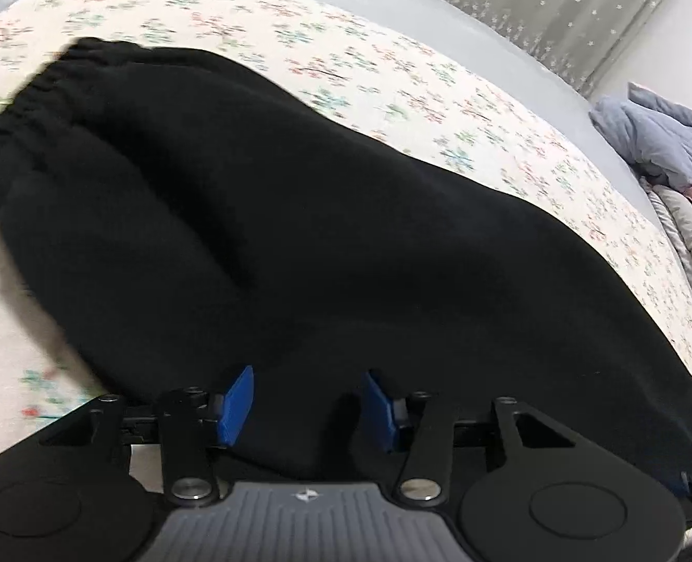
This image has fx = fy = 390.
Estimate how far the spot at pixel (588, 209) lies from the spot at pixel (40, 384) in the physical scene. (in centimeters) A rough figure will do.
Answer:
Straight line: 54 cm.
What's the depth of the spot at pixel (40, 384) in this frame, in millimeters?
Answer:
I'd say 108 mm.
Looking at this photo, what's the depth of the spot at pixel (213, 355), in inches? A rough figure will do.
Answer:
The depth is 5 in.
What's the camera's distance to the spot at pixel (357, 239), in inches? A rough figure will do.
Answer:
I'd say 6 in.
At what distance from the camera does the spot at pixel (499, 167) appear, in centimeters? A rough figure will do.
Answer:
About 35 cm.
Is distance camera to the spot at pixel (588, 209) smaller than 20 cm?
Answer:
No.
